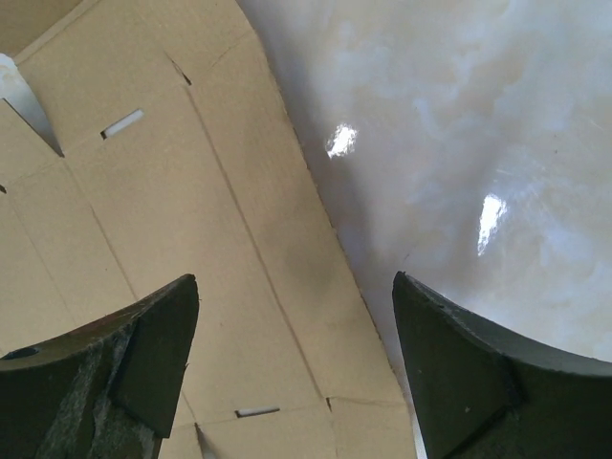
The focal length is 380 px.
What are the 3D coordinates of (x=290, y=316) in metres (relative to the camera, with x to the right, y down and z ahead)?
(-0.008, 0.044, 0.197)

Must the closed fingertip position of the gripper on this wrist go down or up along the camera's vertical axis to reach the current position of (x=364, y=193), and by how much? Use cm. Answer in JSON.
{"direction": "up", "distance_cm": 3.8}

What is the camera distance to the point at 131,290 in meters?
0.22

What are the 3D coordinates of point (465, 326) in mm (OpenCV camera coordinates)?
(40, 24, 94)

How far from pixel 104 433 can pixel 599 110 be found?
7.27 inches

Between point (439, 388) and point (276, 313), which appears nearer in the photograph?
point (439, 388)

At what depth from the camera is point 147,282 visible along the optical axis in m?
0.22

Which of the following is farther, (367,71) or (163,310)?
(367,71)

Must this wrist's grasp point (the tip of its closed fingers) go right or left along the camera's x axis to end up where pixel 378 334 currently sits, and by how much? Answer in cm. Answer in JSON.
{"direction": "right", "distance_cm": 4.0}

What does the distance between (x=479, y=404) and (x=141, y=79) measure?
197 millimetres

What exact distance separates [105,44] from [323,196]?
0.443 feet

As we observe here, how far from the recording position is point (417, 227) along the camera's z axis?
0.17 meters

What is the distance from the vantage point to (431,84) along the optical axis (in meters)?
0.15

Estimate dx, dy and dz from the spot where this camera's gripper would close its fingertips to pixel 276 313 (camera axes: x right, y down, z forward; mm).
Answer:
(-12, 23, 50)

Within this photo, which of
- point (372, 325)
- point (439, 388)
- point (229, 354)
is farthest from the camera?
point (229, 354)

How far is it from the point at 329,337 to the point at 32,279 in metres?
0.20

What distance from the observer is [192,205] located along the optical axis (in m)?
0.20

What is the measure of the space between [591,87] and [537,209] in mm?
48

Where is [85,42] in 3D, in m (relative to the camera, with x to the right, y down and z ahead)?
(-0.113, -0.097, 0.190)

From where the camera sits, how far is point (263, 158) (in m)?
0.18

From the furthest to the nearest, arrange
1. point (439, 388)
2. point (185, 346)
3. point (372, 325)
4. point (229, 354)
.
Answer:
1. point (229, 354)
2. point (372, 325)
3. point (185, 346)
4. point (439, 388)

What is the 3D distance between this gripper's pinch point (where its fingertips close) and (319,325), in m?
0.05

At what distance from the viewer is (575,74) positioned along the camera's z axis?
5.39 inches

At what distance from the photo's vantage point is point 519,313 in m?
0.16

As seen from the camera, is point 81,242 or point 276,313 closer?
point 276,313

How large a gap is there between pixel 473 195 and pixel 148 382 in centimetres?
13.9

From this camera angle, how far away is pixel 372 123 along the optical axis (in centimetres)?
16.1
